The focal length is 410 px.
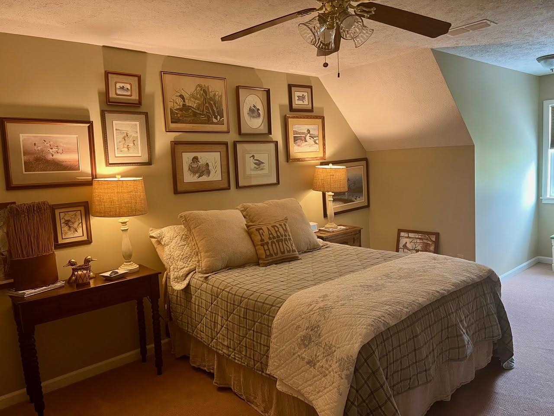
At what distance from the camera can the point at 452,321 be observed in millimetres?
2328

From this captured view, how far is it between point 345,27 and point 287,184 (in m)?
2.48

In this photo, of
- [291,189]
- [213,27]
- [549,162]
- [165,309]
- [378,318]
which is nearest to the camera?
[378,318]

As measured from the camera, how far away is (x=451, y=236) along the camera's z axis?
451 cm

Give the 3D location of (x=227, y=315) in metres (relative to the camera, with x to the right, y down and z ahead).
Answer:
(-0.31, 0.67, 2.56)

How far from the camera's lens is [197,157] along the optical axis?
357 cm

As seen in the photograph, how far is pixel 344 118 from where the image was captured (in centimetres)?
486

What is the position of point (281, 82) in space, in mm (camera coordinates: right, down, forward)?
(51, -1288, 4223)

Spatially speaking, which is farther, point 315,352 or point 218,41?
point 218,41

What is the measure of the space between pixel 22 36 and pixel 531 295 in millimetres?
4988

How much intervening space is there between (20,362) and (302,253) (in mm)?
2124

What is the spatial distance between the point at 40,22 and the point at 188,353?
246 centimetres

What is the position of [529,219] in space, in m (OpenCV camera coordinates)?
(3.24, 0.15, 5.29)

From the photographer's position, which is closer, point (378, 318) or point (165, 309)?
point (378, 318)

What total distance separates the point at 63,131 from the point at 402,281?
2451mm

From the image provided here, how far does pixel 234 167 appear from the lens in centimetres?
384

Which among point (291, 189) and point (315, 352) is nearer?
point (315, 352)

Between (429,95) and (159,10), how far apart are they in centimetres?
267

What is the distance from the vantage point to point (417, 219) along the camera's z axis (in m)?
4.80

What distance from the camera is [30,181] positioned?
9.00ft

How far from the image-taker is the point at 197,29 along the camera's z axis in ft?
9.12

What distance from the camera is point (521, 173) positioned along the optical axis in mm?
5035

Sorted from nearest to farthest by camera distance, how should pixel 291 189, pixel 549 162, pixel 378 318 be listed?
pixel 378 318, pixel 291 189, pixel 549 162
